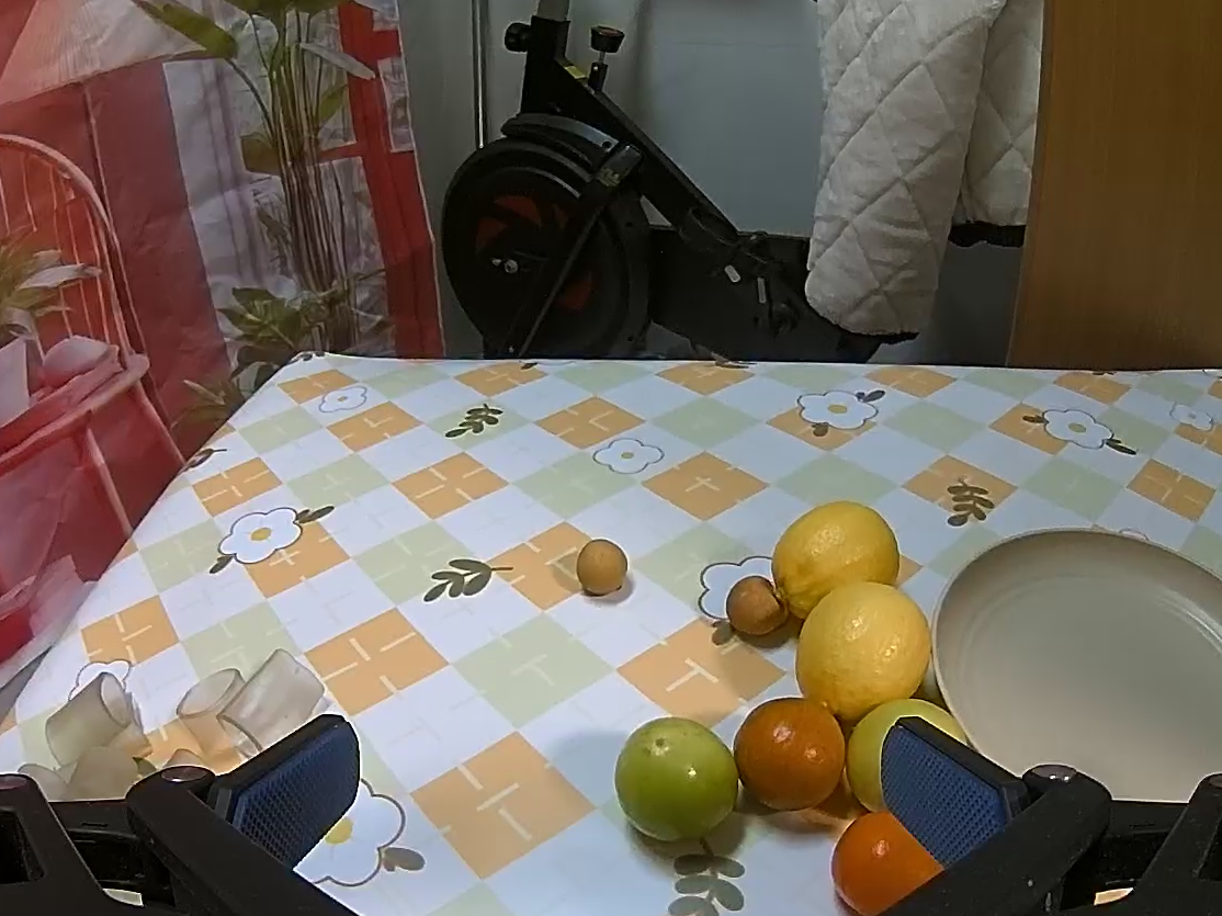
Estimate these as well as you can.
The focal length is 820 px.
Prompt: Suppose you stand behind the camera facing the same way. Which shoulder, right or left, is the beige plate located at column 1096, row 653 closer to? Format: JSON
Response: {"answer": "right"}

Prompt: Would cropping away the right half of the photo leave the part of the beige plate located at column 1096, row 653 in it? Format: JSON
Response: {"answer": "no"}

